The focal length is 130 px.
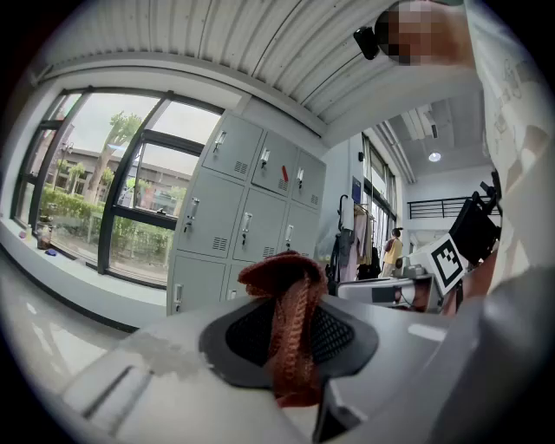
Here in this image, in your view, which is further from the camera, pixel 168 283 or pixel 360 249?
pixel 360 249

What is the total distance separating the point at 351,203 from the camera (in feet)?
4.956

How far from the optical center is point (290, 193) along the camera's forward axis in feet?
2.904

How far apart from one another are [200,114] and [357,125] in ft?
6.458

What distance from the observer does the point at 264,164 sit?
78.2cm

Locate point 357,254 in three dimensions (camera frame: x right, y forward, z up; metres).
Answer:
(0.909, 1.412, -0.344)

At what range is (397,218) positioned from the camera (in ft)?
13.398

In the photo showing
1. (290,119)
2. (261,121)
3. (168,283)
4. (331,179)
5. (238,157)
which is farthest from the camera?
(331,179)

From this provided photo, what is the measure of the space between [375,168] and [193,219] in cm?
470.7

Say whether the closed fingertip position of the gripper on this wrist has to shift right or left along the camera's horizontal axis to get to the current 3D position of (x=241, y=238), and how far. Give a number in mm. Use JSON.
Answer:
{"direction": "left", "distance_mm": 232}

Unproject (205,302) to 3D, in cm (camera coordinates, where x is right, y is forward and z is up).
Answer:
(-41.5, 60.3, -42.3)

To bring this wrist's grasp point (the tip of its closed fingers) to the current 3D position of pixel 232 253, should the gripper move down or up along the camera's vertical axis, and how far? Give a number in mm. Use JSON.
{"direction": "down", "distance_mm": 102}

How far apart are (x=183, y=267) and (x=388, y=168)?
6.114m

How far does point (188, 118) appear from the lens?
1.109m

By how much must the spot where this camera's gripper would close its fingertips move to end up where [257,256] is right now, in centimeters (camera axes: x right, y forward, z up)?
(-14.7, 65.4, -13.0)

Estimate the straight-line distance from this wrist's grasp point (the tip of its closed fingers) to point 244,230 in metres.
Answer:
0.655

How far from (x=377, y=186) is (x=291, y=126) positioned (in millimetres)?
3398

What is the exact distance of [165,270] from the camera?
3.453ft

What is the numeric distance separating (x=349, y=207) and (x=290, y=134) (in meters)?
1.166

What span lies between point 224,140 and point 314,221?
82.9cm

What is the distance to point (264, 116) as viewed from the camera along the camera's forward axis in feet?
4.167

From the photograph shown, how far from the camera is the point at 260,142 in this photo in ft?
2.547

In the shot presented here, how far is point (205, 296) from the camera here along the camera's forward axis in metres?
0.603

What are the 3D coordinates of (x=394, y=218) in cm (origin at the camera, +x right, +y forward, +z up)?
(407.9, 387.0, 27.6)

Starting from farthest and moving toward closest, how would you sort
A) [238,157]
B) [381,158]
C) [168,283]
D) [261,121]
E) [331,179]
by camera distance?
1. [381,158]
2. [331,179]
3. [261,121]
4. [238,157]
5. [168,283]

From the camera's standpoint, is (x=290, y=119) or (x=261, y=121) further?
(x=290, y=119)
